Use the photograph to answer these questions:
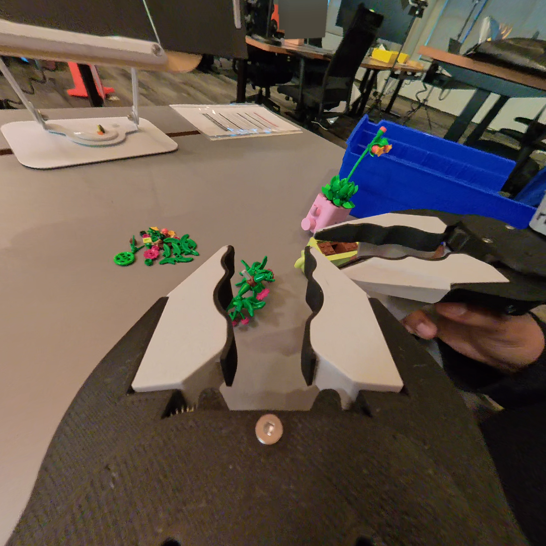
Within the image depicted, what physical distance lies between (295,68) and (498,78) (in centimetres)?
161.9

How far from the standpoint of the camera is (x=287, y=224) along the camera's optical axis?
33.9 centimetres

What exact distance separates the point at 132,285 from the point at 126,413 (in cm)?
20.0

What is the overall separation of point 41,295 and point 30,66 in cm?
403.5

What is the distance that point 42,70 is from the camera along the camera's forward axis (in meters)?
2.459

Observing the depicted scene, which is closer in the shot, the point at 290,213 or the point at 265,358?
the point at 265,358

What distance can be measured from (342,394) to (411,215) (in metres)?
0.164

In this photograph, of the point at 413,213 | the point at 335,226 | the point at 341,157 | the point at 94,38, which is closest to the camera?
the point at 335,226

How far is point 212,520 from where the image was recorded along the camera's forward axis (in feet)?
0.127

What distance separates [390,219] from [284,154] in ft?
1.348

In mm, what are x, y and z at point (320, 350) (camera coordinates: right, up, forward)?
(15, -24, 72)

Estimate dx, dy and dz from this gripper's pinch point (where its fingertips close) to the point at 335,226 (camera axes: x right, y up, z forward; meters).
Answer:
(0.043, 0.018, 0.007)

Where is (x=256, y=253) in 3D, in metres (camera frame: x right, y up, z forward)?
(-0.020, 0.024, 0.287)

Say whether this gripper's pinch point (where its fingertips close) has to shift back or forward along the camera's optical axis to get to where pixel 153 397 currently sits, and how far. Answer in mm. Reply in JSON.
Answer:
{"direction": "back", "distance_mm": 93}

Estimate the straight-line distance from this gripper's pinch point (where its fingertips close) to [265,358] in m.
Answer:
0.103

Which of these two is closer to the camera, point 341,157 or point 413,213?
point 413,213

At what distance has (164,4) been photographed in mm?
292

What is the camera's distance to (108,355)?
71 millimetres

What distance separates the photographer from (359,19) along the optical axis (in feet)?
5.013

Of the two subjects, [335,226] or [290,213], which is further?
[290,213]

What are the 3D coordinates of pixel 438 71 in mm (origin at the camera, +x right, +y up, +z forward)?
(978, 1188, 1352)

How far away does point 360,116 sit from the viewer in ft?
11.980

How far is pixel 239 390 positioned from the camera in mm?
182

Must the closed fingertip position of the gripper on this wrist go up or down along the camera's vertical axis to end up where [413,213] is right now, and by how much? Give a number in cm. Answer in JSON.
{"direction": "up", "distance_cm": 3.3}

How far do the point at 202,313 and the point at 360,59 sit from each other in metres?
2.645

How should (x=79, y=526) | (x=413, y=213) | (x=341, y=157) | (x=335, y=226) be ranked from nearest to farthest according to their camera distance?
(x=79, y=526) < (x=335, y=226) < (x=413, y=213) < (x=341, y=157)

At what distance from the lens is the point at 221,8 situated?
32.4cm
